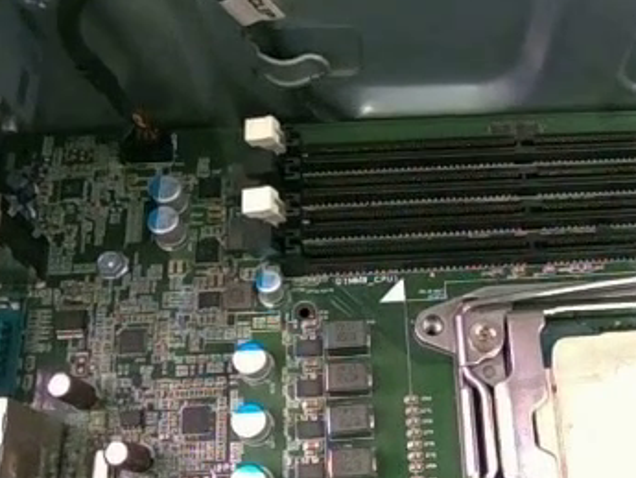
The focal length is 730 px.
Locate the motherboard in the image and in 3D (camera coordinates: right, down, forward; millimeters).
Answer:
[188, 394], at (-31, 38, 184)

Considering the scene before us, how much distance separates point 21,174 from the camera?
0.210 metres

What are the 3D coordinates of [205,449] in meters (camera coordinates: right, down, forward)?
(-0.027, 0.051, 0.178)

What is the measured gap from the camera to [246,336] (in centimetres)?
18.9

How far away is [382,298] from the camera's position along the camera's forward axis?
0.189 meters

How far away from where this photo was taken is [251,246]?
0.180 metres

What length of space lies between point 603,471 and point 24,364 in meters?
0.143

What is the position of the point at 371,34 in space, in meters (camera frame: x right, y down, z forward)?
(0.014, -0.051, 0.188)

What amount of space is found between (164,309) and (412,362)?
0.065 metres

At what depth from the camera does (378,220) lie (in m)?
0.196

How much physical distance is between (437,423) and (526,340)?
3.0 cm

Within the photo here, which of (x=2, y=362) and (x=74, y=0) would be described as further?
(x=2, y=362)

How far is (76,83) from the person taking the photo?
0.195 m

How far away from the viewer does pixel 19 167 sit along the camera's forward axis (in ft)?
0.704

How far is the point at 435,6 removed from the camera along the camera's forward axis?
17.8 centimetres

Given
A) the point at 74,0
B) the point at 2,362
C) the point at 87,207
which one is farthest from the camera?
the point at 87,207

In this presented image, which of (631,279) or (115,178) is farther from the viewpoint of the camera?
(115,178)
